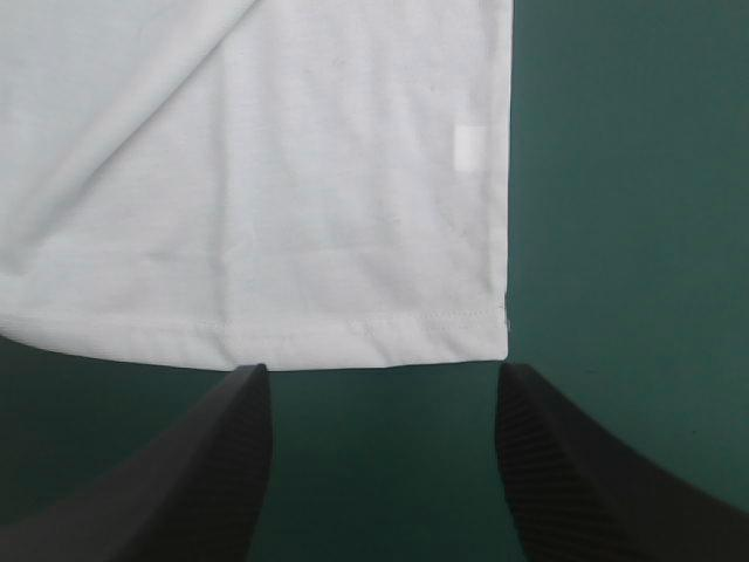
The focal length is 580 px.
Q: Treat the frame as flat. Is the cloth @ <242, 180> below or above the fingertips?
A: above
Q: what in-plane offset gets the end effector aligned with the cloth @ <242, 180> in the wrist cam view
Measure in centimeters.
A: left: 6.0, up: 1.3
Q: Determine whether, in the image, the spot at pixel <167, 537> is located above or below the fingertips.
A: below
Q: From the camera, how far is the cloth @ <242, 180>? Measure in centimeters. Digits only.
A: 25.6
